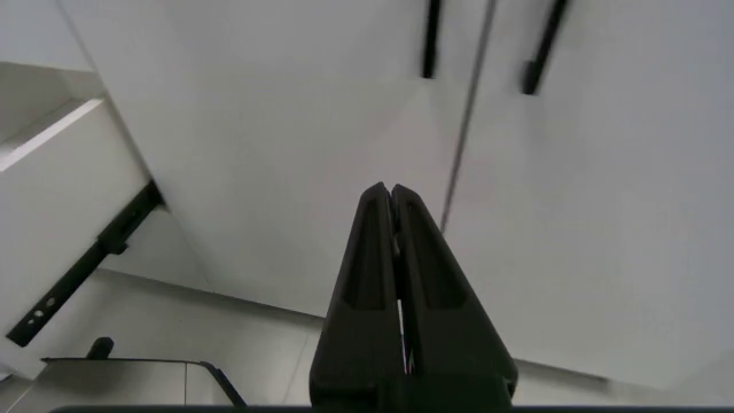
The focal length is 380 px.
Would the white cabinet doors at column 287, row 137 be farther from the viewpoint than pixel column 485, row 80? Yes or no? Yes
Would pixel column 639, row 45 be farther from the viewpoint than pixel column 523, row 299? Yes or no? No
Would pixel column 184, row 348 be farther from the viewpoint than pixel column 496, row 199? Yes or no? Yes
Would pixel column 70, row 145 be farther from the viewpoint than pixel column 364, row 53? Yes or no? Yes
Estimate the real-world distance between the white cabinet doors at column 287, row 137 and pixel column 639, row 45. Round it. 12 inches
